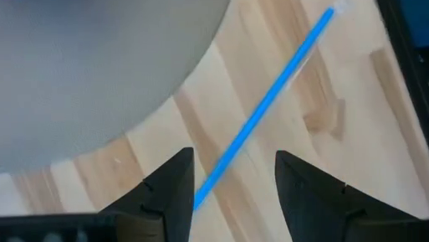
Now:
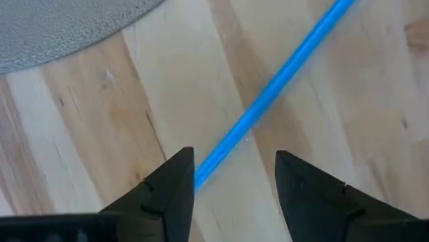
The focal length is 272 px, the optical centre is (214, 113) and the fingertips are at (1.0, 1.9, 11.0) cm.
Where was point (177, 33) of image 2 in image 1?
[161, 131]
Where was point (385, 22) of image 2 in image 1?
[290, 116]
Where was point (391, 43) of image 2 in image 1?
[296, 128]
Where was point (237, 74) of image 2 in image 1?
[201, 155]
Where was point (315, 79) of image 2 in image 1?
[252, 154]
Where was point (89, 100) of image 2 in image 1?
[105, 177]
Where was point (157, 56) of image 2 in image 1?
[149, 147]
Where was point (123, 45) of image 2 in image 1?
[126, 141]
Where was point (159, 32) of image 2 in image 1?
[149, 132]
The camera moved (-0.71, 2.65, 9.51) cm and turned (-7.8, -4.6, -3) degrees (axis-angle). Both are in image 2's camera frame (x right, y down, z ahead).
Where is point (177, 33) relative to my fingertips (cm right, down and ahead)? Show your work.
Match in image 1: (161, 131)
Lens distortion: small
With the camera's turn undone = (161, 131) rotated by (7.8, 4.6, 3) degrees = (183, 92)
Disparity in y = 92 - 33 = 59 px
Pixels from centre = 92 - 113 = -21 px
Depth = (focal length × move down - pixels from centre × move ahead) / disparity = (272 × 2.65 - (-21) × 9.51) / 59 = (720.8 - (-199.71)) / 59 = 920.51 / 59 = 15.6 cm
Right of the camera = (x - centre x) × depth / focal length = (177 - 214) × 15.6 / 272 = -2.1 cm
Down from the camera = (y - centre y) × depth / focal length = (33 - 113) × 15.6 / 272 = -4.6 cm
Offset = (right, down, depth) - fingertips = (-2.1, -4.6, 15.6) - (1.0, 1.9, 11.0) = (-3.1, -6.5, 4.6) cm
Is that point where the fingertips would close? no
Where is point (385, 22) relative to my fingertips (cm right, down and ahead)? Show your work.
Match in image 1: (290, 116)
Lens distortion: small
With the camera's turn undone = (290, 116) rotated by (7.8, 4.6, 3) degrees = (315, 83)
Disparity in x = 315 - 385 = -70 px
Pixels from centre = 315 - 214 = 101 px
Depth = (focal length × move right - pixels from centre × move ahead) / disparity = (272 × (-0.71) - 101 × 9.51) / (-70) = (-193.12 - 960.51) / (-70) = -1153.63 / (-70) = 16.5 cm
Right of the camera ≈ 10.6 cm
Down from the camera ≈ -5.6 cm
Offset = (right, down, depth) - fingertips = (10.6, -5.6, 16.5) - (1.0, 1.9, 11.0) = (9.6, -7.5, 5.5) cm
Is that point where the fingertips would close? no
